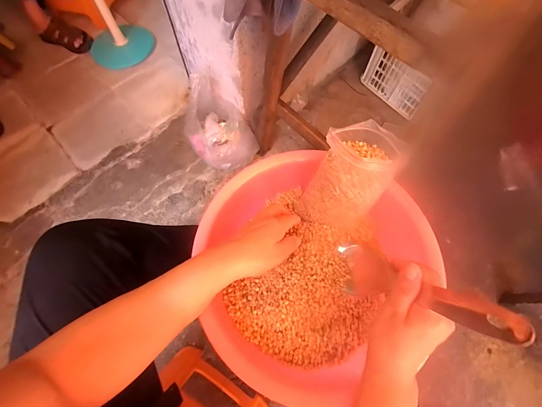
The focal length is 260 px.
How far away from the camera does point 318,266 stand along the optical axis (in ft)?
1.152

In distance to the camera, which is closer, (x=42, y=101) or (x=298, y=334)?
(x=298, y=334)

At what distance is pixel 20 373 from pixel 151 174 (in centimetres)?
76.1

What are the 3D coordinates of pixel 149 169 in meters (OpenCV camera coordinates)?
(-0.436, -0.124, 0.923)

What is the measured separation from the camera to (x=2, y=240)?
0.802m

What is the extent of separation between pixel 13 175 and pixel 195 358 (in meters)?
0.928

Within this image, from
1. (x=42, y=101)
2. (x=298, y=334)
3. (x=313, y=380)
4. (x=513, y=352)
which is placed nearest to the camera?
(x=313, y=380)

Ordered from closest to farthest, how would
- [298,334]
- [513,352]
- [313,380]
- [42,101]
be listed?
[313,380] → [298,334] → [513,352] → [42,101]

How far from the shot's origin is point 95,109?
100.2 centimetres

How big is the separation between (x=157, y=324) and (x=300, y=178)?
0.287 metres

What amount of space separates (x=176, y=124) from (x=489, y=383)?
128.2 cm

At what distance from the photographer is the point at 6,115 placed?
0.934 metres

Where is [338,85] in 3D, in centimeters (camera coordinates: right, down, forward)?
(28.6, -49.8, 108.2)

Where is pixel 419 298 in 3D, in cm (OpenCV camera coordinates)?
(14.6, 9.4, 25.3)

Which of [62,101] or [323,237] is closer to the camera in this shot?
[323,237]

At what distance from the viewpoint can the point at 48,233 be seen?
37.8 cm

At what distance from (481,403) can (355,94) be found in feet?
3.463

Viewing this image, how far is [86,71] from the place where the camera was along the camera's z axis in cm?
99.9

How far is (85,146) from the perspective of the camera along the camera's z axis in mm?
931

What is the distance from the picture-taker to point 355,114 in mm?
1024

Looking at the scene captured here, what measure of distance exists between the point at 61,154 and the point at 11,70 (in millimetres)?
448

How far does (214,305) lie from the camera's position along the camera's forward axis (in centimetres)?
34.8
